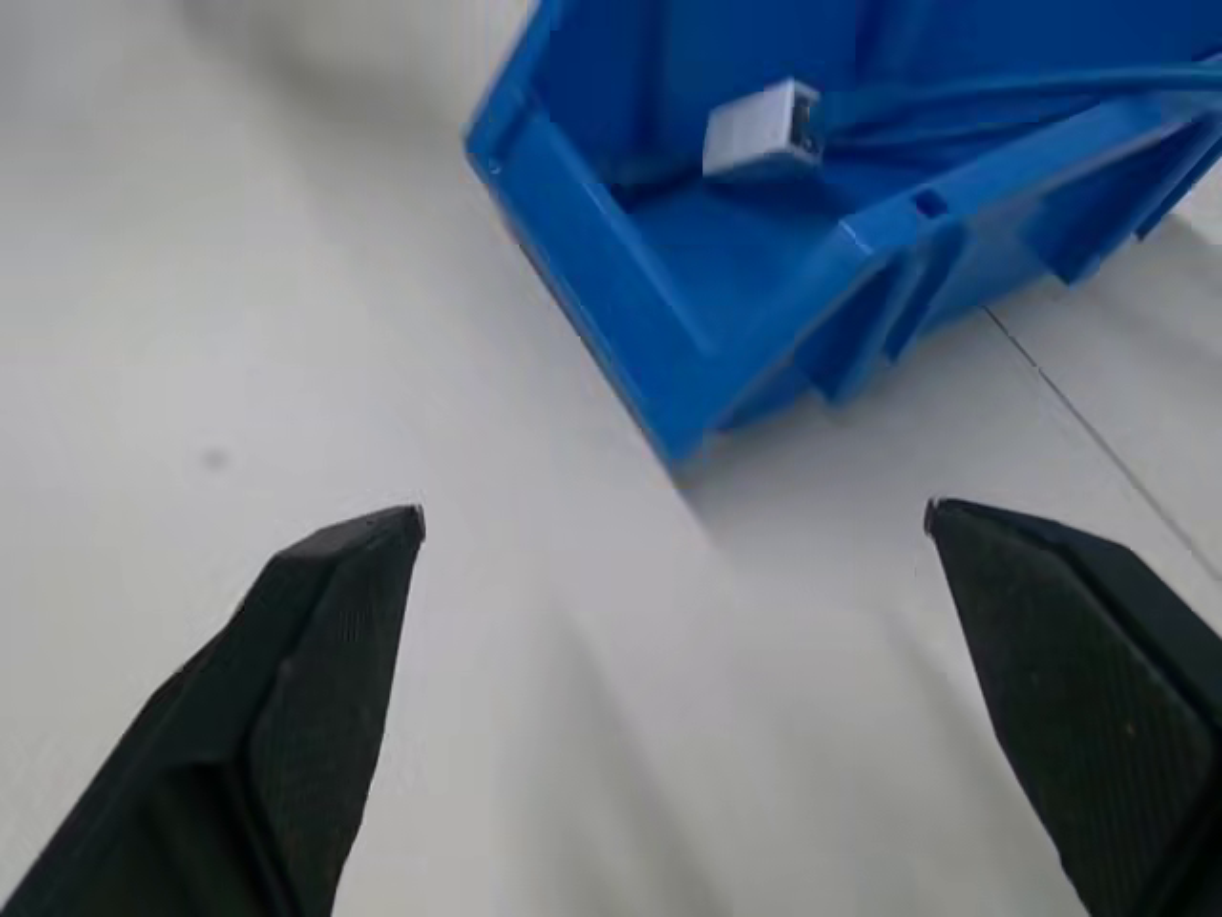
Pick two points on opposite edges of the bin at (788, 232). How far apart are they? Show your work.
Physical span ≈ 20.1 cm
Edges: (516, 232), (1148, 232)
Apparent span = 1148 - 516 = 632 px
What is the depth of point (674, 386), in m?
0.191
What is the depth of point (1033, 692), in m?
0.079
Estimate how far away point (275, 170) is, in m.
0.265
